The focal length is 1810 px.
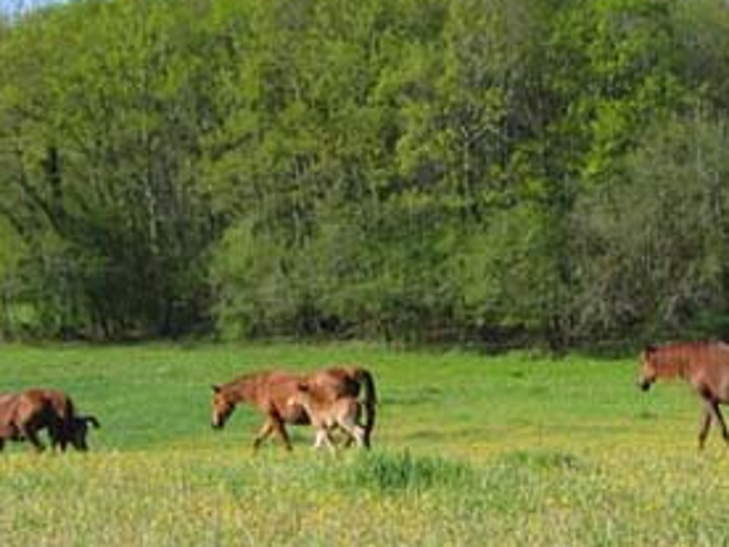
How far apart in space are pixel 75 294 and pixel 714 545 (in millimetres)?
62000

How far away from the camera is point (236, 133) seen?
225 feet

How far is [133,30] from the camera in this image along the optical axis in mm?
72783

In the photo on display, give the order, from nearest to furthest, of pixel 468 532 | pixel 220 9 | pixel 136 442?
pixel 468 532 → pixel 136 442 → pixel 220 9

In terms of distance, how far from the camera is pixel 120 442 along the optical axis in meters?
39.0

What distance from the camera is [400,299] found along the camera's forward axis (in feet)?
212

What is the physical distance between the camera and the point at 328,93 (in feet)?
222

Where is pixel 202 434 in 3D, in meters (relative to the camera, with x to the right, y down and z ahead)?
(-3.54, 3.55, 40.23)

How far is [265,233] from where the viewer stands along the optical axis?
67979 mm

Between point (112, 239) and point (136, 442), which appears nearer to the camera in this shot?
point (136, 442)

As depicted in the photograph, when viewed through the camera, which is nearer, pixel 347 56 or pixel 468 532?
pixel 468 532

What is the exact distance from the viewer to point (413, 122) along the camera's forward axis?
212 ft

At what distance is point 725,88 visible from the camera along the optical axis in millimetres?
67207

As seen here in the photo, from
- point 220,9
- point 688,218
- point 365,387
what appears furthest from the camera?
point 220,9

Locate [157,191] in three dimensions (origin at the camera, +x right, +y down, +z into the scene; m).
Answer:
(-8.30, -3.28, 74.70)

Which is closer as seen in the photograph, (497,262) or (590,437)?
(590,437)

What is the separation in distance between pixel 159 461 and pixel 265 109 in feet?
159

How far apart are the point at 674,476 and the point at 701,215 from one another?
45.4 m

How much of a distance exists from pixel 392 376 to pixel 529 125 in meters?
13.2

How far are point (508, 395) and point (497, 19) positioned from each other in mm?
19468

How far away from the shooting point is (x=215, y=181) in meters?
68.9

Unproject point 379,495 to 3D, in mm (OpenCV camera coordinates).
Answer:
(117, 1798, 14666)

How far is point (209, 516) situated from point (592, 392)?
36.5 metres
